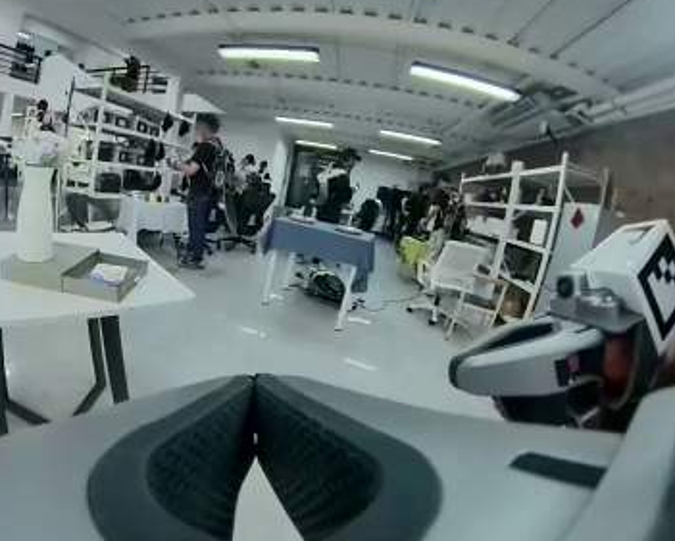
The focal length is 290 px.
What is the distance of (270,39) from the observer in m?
2.829

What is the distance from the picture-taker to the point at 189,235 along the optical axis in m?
2.795

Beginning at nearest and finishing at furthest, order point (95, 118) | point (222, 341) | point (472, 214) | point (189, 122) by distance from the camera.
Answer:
point (222, 341), point (95, 118), point (189, 122), point (472, 214)

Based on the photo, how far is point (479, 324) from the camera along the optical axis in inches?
130.55

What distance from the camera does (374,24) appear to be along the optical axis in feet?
7.751

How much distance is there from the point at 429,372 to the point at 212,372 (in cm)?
156.0

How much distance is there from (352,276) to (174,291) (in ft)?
5.775

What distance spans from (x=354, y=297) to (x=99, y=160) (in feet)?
10.650

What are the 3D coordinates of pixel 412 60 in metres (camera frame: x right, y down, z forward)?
(1.079, -2.559, 3.183)

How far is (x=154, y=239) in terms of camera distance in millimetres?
3430

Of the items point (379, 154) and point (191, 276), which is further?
point (379, 154)

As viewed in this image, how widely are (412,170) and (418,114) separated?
108.2 cm

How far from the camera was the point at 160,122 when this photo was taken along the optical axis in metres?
3.273

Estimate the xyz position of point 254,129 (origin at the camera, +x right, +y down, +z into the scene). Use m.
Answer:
(-1.506, -2.740, 5.046)

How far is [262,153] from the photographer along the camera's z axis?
16.830ft

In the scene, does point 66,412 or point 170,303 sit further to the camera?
point 66,412

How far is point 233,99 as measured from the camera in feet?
14.968

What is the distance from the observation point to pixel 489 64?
2831 mm

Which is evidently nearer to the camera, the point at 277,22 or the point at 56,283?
the point at 56,283

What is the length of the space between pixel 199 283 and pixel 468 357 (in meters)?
2.793

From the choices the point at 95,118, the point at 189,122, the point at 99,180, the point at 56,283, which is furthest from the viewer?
the point at 189,122

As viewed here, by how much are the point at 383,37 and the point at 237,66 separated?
8.225 feet

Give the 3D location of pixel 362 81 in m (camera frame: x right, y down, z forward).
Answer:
(0.523, -2.890, 4.058)
